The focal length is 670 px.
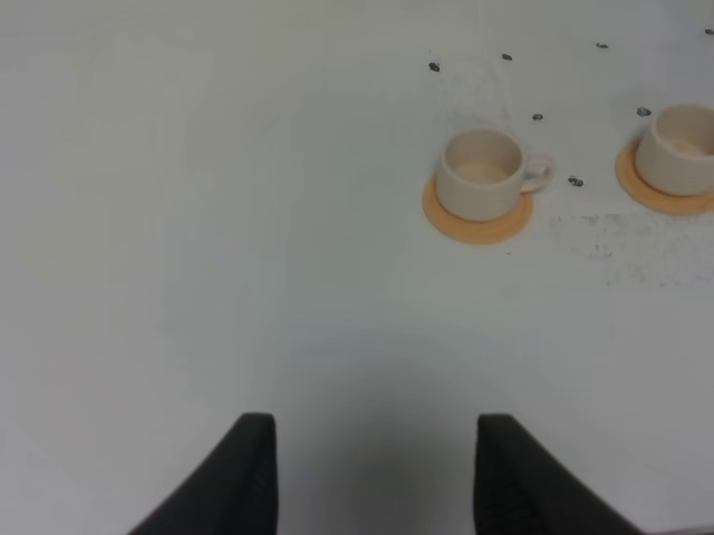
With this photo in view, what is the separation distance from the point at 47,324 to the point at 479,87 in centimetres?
35.1

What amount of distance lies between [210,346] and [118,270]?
0.086 m

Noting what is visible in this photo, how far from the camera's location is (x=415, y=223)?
447mm

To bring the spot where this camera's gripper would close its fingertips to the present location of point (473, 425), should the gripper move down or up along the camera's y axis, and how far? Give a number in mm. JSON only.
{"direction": "down", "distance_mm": 52}

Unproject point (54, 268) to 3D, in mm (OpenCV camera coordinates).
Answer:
(-195, -2, 431)

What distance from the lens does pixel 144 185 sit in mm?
473

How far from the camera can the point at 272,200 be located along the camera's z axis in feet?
1.519

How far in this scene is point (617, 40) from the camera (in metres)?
0.559

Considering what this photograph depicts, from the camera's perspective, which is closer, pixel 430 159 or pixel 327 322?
pixel 327 322

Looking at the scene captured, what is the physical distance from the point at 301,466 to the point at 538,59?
1.236 feet

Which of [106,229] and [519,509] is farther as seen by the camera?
[106,229]

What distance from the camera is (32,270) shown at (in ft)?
1.414

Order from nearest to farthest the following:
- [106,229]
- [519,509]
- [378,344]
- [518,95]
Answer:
[519,509] → [378,344] → [106,229] → [518,95]

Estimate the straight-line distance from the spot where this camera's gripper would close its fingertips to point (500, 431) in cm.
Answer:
2.3

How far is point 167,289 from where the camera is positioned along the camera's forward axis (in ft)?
1.377

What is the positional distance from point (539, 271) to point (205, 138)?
25.8 centimetres

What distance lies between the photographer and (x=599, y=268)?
0.422 meters

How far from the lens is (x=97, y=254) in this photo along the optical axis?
0.437 meters

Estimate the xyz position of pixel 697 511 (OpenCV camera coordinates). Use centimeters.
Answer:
(16.3, 11.6, 33.2)

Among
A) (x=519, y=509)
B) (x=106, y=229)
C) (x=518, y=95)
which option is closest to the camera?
(x=519, y=509)

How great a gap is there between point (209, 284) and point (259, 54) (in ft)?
0.766

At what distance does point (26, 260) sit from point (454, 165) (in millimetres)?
283

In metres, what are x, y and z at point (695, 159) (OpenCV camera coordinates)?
(0.204, -0.069, 0.420)

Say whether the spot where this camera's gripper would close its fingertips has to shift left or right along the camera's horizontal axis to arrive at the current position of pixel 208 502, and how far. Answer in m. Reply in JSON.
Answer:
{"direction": "left", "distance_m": 0.024}

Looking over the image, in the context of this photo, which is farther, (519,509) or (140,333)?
(140,333)

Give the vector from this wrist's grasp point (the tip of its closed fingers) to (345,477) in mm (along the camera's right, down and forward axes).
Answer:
(-13, 75, 222)

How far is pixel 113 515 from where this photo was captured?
337 mm
